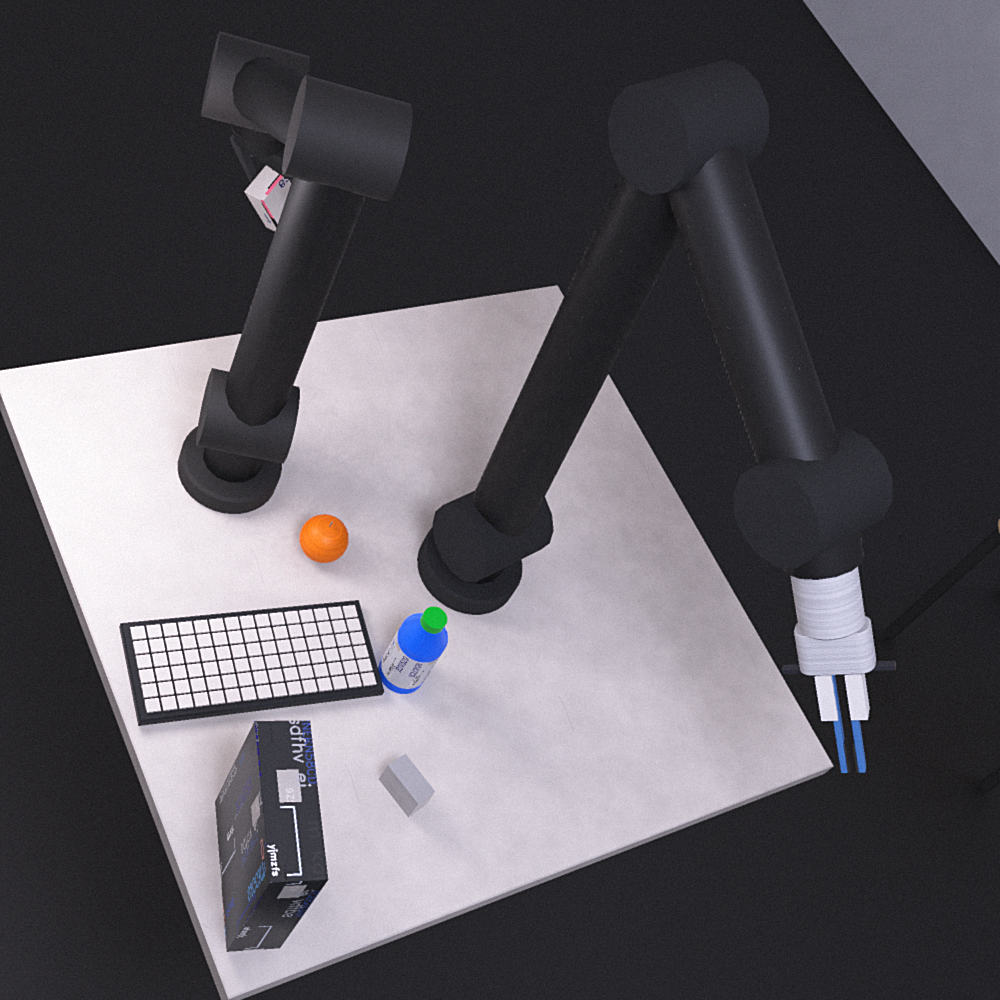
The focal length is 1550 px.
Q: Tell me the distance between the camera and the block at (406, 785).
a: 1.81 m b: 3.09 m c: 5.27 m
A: a
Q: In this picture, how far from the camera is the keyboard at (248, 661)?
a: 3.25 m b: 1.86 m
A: b
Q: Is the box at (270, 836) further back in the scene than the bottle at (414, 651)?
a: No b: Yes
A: a
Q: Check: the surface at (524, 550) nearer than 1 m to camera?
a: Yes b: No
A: b
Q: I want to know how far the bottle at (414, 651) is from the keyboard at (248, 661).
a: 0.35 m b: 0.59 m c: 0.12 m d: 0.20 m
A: d
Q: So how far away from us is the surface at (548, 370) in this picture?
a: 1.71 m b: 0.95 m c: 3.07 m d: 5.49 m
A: a
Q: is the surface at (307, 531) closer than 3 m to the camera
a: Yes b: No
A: a
